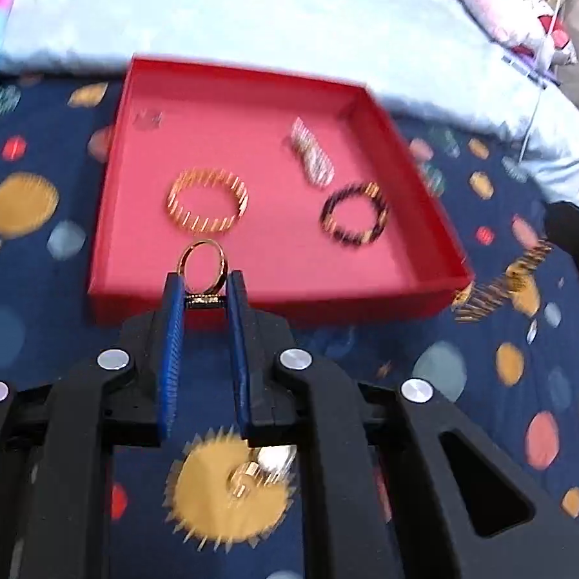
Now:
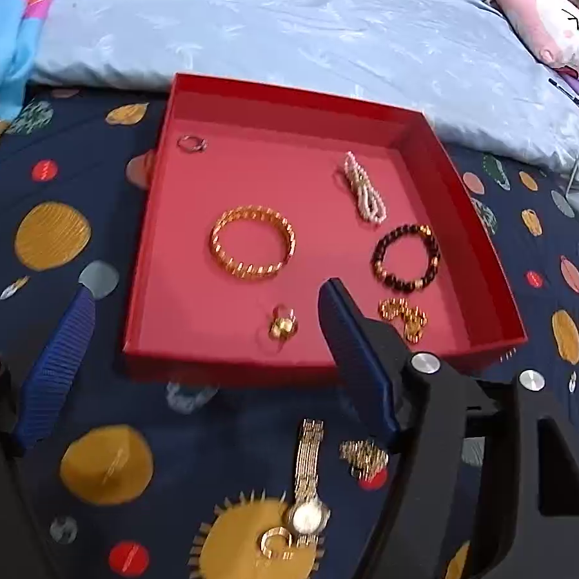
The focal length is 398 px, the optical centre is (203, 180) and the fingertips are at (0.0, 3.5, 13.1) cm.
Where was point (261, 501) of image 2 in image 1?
[229, 438]
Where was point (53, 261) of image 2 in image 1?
[25, 226]
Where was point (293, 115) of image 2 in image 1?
[242, 90]
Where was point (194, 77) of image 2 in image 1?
[148, 60]
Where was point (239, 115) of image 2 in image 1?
[192, 92]
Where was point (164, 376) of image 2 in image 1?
[128, 318]
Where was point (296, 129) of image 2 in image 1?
[246, 104]
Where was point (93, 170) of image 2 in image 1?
[57, 146]
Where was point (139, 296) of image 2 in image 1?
[103, 249]
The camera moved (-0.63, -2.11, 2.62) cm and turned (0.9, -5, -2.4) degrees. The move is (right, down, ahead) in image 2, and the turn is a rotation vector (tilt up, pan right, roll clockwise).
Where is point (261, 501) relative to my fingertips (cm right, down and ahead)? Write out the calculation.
Same point in image 1: (229, 438)
Lens distortion: too large to triangulate
Estimated depth ≈ 15.4 cm
Right of the camera ≈ 3.0 cm
Down from the camera ≈ 16.7 cm
From the fingertips = (right, down, depth) - fingertips = (3.0, 16.7, 15.4) - (0.0, 3.5, 13.1) = (3.0, 13.2, 2.3) cm
Would closing now pinch that exact spot? no
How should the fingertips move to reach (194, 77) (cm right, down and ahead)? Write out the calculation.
Same point in image 1: (148, 60)
Lens distortion: too large to triangulate
Estimated depth ≈ 33.6 cm
Right of the camera ≈ -0.8 cm
Down from the camera ≈ -8.9 cm
From the fingertips = (right, down, depth) - fingertips = (-0.8, -8.9, 33.6) - (0.0, 3.5, 13.1) = (-0.8, -12.4, 20.5) cm
Would closing now pinch that exact spot? no
